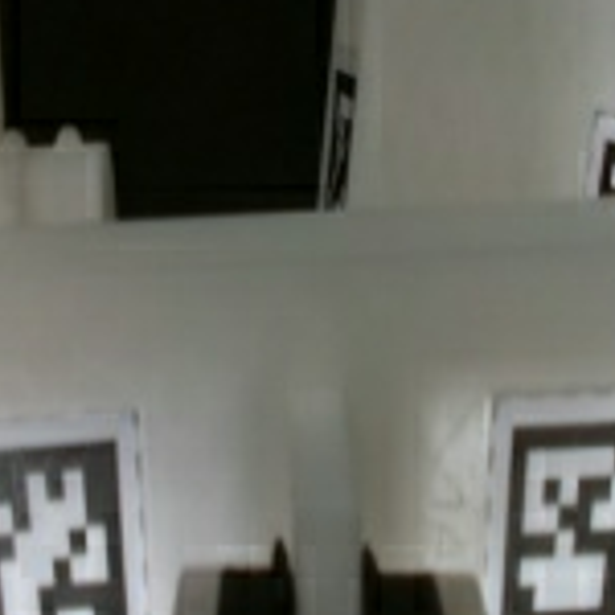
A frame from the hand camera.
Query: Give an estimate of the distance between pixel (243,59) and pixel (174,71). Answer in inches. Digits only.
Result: 0.6
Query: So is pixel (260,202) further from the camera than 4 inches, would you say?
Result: yes
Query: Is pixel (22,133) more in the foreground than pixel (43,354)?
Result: no
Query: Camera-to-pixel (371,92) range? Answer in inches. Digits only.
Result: 4.7
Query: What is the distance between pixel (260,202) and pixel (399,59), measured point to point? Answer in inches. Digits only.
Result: 1.7
